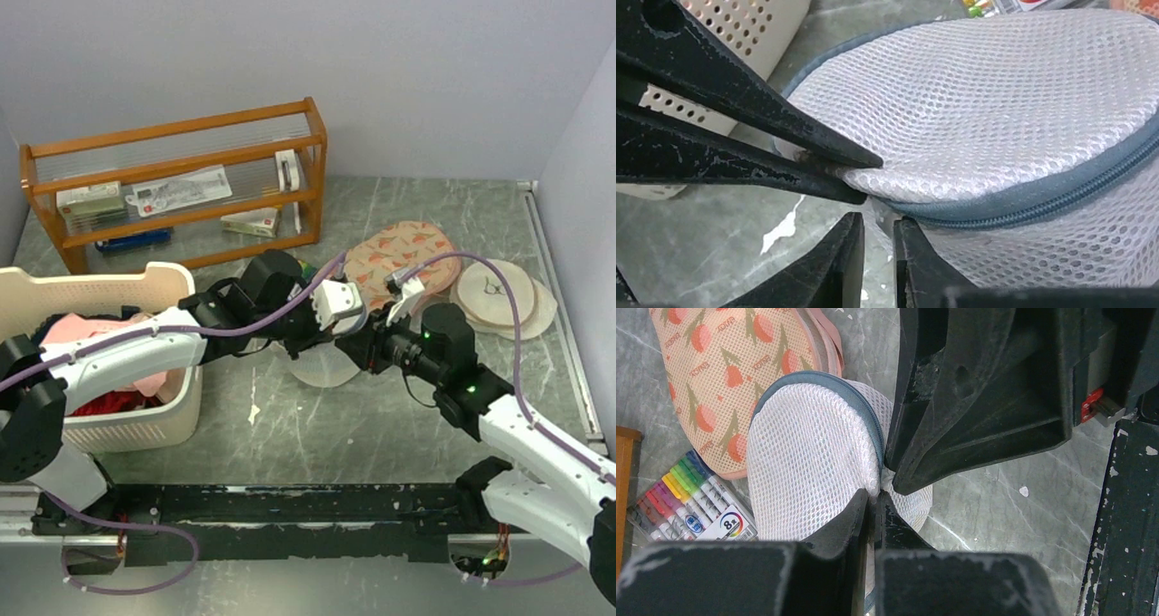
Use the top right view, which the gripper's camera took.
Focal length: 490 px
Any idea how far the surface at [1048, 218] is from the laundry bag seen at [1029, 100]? A straight line from the surface at [1048, 218] to the laundry bag seen at [1029, 100] would be 47 mm long.
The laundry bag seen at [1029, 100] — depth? The photo places the laundry bag seen at [1029, 100] at a depth of 169 mm.
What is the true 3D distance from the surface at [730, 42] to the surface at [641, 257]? Going straight from the surface at [730, 42] to the surface at [641, 257] covers 196 mm.
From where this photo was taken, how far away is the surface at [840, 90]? In camera coordinates, the surface at [840, 90] has a depth of 206 mm.
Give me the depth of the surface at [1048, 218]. The camera depth at the surface at [1048, 218] is 140 mm.
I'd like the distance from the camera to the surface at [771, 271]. Seen from the camera, the surface at [771, 271] lies at a depth of 340 mm.
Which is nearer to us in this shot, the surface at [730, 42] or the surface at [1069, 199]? Comparing how far the surface at [730, 42] and the surface at [1069, 199] are from the camera, the nearer is the surface at [1069, 199].
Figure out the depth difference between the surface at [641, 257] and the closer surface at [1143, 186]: Depth-wise, the surface at [641, 257] exceeds the surface at [1143, 186] by 261 mm.
